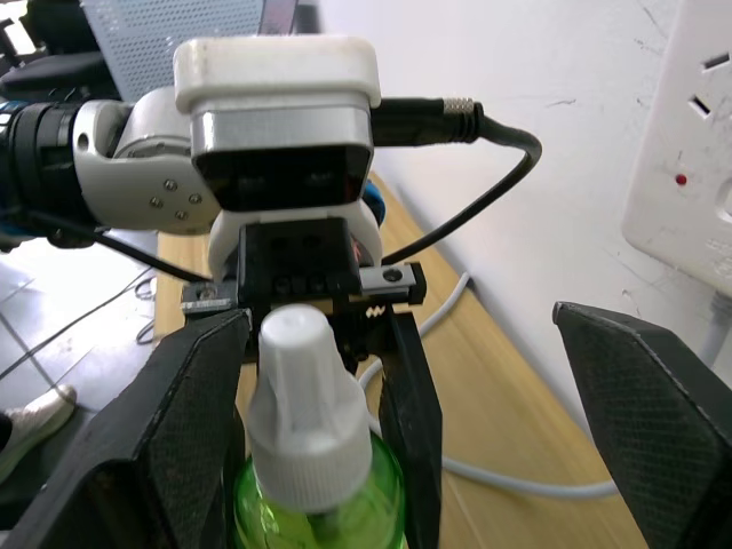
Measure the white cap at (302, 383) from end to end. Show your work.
True size: about 4.6 cm
Edges: (291, 305), (320, 511)
Apparent size = sqrt((320 - 291)^2 + (511 - 305)^2) = 208 px
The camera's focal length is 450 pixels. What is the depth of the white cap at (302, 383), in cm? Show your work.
Depth = focal length * true size / apparent size = 450 * 4.6 / 208 = 10.0 cm
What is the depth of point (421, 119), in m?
0.136
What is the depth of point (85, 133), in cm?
18.3
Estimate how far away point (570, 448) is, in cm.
30.2
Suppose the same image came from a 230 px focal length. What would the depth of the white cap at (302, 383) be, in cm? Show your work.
Depth = focal length * true size / apparent size = 230 * 4.6 / 208 = 5.1 cm
